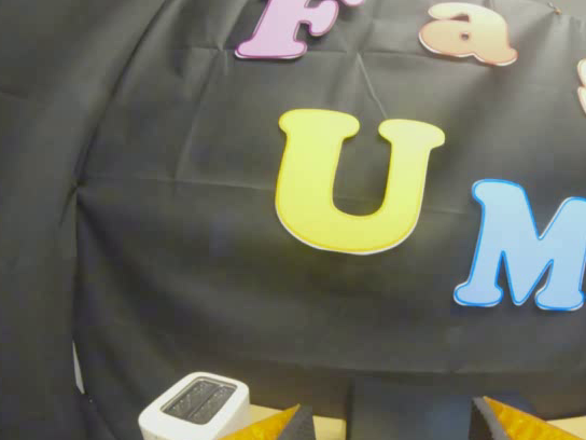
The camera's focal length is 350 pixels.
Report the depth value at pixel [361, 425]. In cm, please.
Approx. 43.1cm
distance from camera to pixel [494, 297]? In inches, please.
Approx. 25.2in
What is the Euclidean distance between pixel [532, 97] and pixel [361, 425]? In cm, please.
Approx. 88.4cm
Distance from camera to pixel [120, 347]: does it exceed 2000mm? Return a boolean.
False
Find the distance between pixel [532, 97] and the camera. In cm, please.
Approx. 64.3cm
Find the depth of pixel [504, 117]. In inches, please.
Approx. 25.9in
